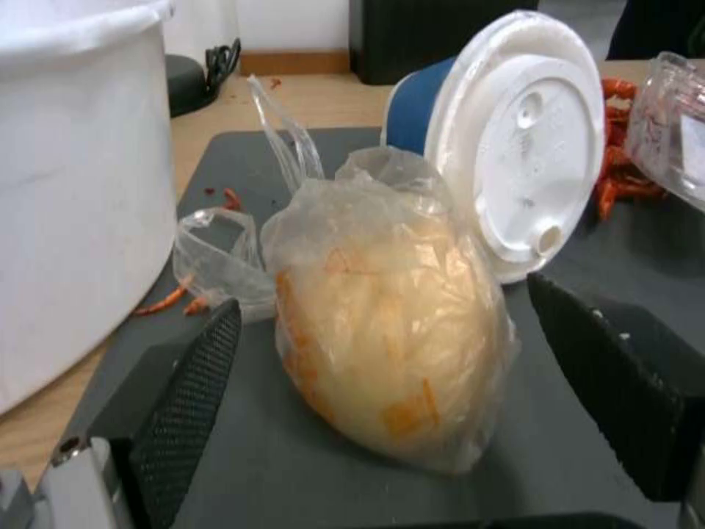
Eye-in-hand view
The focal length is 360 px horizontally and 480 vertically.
| range to the beige bun at [389, 353] | 9.8 centimetres |
| lens-to-white-lidded blue cup at [514, 148] distance | 14.5 centimetres |
| lens-to-white bowl at [74, 184] distance | 12.0 centimetres |
| estimated depth of point [32, 45] | 9.3 centimetres |
| point [224, 227] compared to point [217, 153], nearer | point [224, 227] |
| point [198, 402] camera depth | 9.4 centimetres |
| 3D distance between the white-lidded blue cup at [514, 148] and the beige bun at [389, 353] | 9.1 centimetres |
